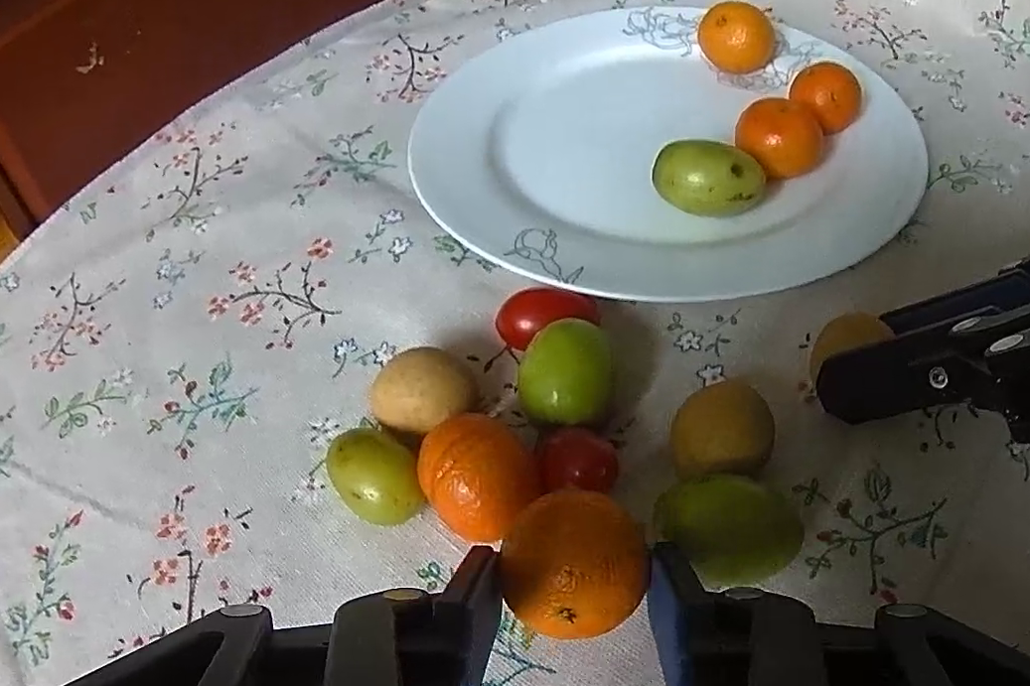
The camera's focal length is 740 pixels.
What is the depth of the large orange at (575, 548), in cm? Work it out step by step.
True size: about 3.0 cm
Opposite edges: (575, 488), (575, 639)
Size in the image = 639 - 488 = 151 px
Depth = focal length * true size / size in the image = 740 * 3.0 / 151 = 14.7 cm
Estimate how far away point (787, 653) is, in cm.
8.6
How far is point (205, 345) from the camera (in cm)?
24.6
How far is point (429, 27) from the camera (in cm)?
35.3
